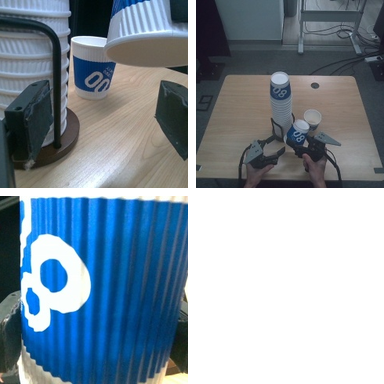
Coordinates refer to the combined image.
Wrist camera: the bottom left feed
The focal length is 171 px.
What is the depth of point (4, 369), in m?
0.069
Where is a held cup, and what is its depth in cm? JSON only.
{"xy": [104, 290], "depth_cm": 4.9}
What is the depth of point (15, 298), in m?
0.084
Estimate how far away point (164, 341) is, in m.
0.061
